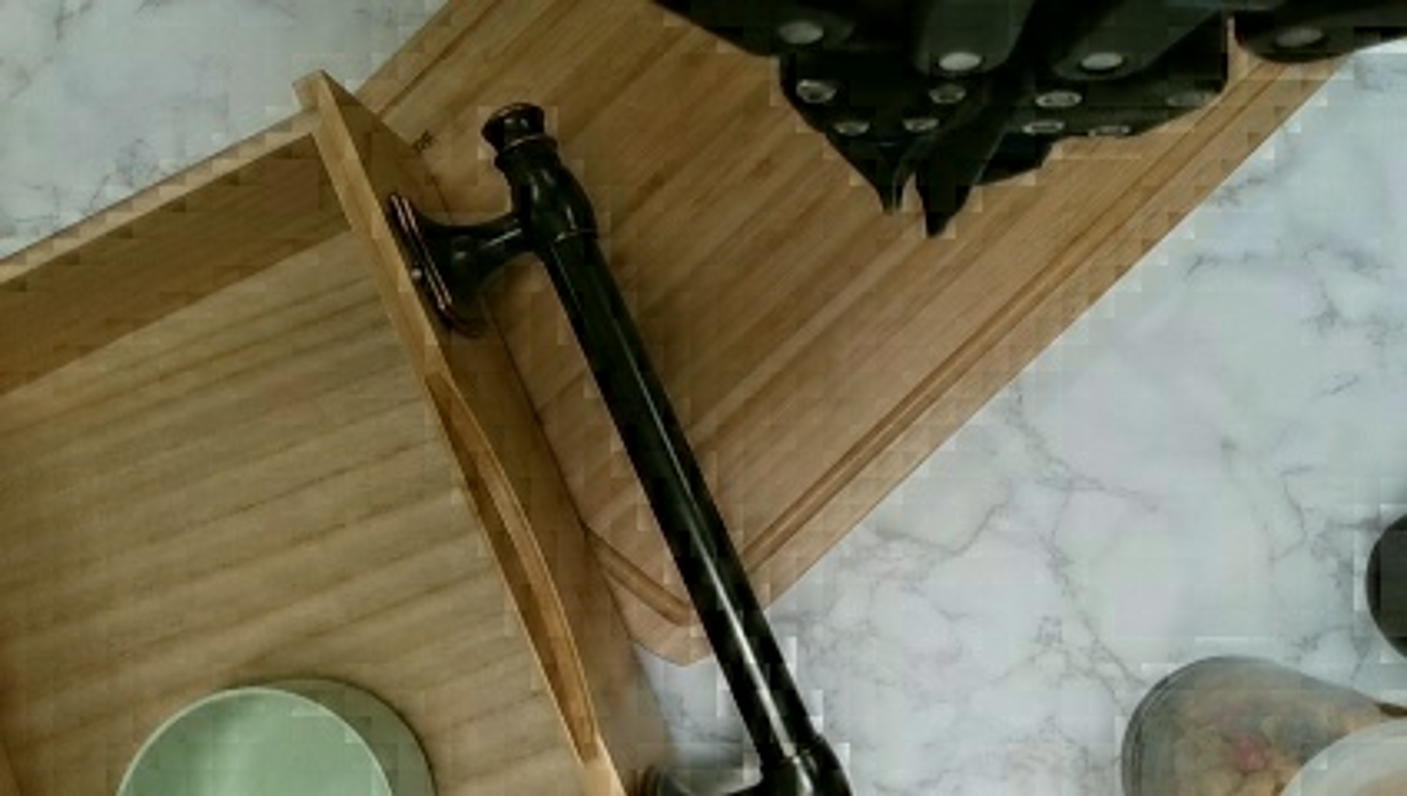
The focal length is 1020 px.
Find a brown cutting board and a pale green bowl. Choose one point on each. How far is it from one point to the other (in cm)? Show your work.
Brown cutting board: at (798, 300), depth: about 44.4 cm
Pale green bowl: at (273, 747), depth: about 42.6 cm
Difference in the image plane: about 28.8 cm
Depth difference = 44.4 - 42.6 = 1.8 cm
Total distance = sqrt(difference in the image plane^2 + depth difference^2) = sqrt(28.8^2 + 1.8^2) = 28.9 cm
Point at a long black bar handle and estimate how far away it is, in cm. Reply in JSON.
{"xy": [648, 432], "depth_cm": 36.7}
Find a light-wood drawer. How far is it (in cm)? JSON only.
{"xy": [200, 449], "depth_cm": 44.5}
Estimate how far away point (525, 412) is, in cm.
42.1
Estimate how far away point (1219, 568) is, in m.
0.435
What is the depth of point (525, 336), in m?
0.449
